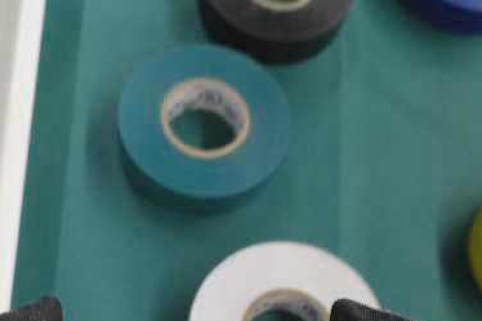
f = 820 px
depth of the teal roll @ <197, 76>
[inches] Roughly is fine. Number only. 14
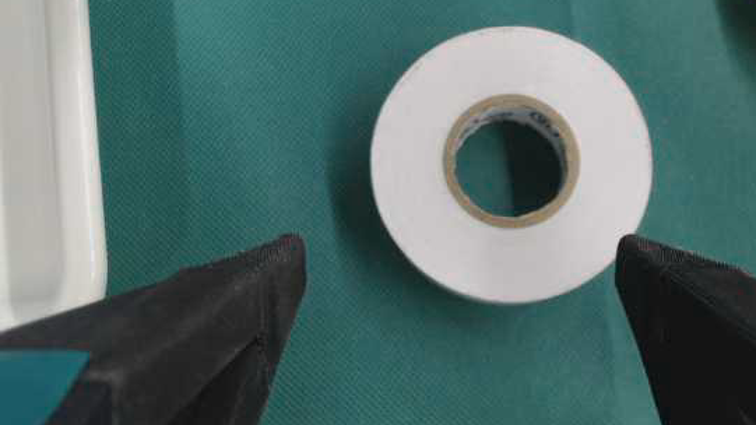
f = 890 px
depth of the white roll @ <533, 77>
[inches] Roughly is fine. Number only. 10
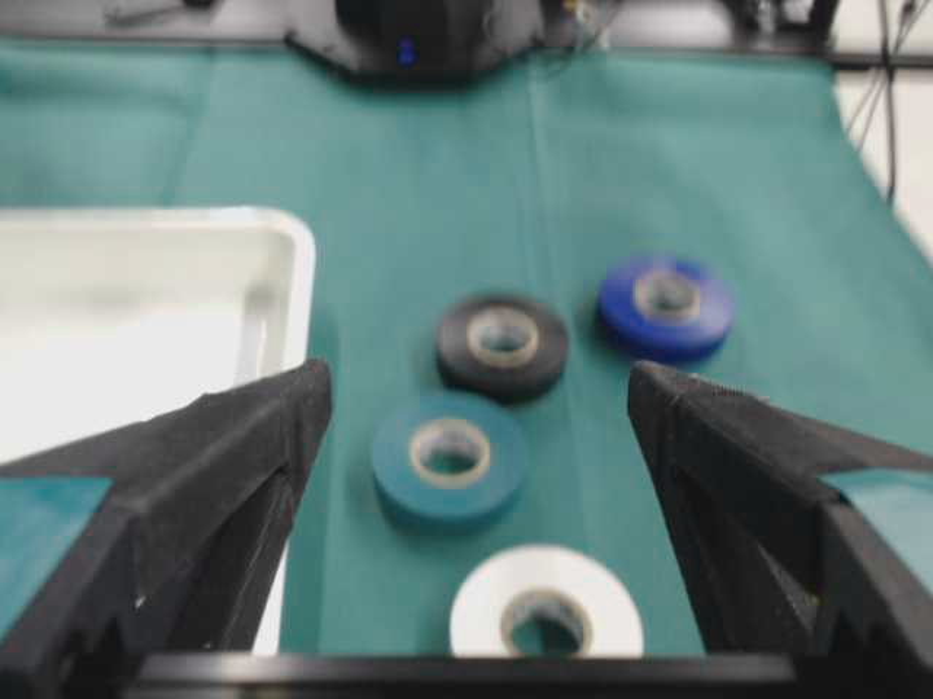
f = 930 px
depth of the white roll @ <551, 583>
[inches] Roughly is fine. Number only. 15
